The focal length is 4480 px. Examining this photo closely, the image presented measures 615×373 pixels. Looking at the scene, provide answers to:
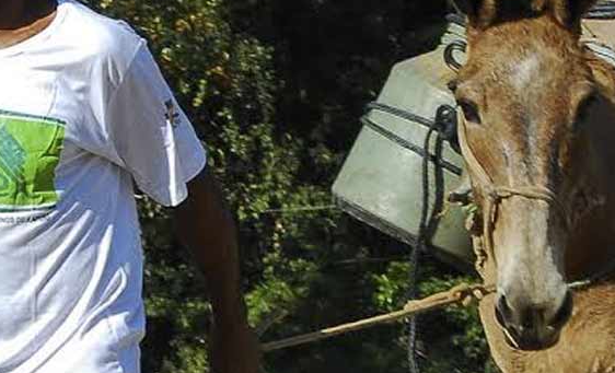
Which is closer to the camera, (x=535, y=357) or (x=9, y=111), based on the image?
(x=9, y=111)

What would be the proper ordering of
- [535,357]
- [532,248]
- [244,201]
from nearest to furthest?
[532,248]
[535,357]
[244,201]

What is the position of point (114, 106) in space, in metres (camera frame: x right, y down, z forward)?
(-0.32, -0.13, 7.40)

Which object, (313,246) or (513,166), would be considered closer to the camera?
(513,166)

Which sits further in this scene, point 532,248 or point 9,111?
point 532,248

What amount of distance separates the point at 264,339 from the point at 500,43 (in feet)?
50.8

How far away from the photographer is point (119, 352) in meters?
7.38

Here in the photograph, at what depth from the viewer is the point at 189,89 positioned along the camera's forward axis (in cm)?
2761

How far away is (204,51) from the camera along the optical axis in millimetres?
25449

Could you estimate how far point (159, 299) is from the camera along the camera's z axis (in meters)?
30.8

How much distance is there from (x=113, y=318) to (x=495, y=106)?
10.1 feet

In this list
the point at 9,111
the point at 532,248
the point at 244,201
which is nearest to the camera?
the point at 9,111

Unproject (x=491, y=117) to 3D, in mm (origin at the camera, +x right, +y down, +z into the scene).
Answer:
(426, -159, 10346)

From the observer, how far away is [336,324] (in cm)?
3213

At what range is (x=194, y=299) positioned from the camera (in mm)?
31266

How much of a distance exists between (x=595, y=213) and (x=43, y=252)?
414 centimetres

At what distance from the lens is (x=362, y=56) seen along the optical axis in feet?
112

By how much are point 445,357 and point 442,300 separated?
20.1 m

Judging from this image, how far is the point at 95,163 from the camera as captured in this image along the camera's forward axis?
24.3 feet

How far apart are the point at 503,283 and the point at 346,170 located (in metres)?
4.00

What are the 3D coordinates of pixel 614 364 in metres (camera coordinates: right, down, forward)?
(0.79, 0.46, 11.52)

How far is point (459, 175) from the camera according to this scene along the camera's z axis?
12.8 m

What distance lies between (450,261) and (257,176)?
17900mm
